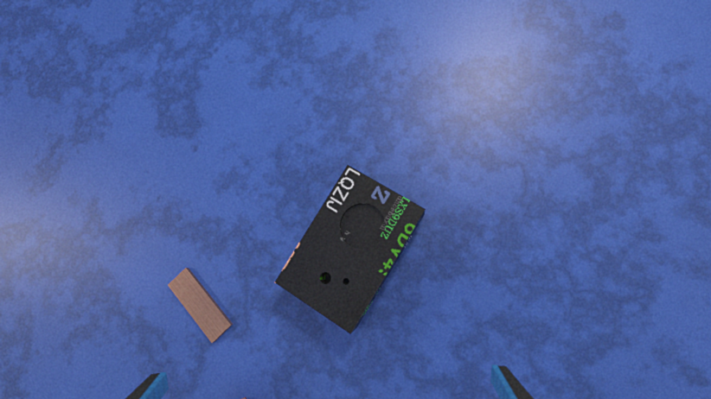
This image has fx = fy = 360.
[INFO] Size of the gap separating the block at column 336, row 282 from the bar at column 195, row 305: 5 cm
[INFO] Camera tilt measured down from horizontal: 76 deg
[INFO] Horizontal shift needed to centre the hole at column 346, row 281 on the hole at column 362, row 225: 4 cm
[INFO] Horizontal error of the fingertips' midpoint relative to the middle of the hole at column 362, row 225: 7 cm
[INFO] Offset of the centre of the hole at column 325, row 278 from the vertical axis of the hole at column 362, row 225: 4 cm
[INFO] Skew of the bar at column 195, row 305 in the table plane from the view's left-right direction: 47 deg
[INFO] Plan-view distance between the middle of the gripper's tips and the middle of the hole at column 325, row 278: 4 cm
